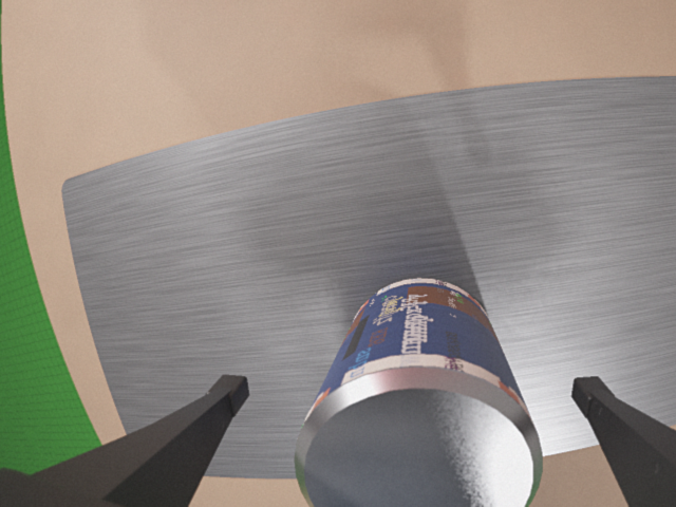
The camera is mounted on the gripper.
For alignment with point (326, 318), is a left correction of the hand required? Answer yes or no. yes
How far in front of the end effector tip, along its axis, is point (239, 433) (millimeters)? 91 mm
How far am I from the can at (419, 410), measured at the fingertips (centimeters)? 2.3 cm
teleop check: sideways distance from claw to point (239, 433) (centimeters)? left by 10.1 cm
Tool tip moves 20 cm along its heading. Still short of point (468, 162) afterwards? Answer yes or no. no
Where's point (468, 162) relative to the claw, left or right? right
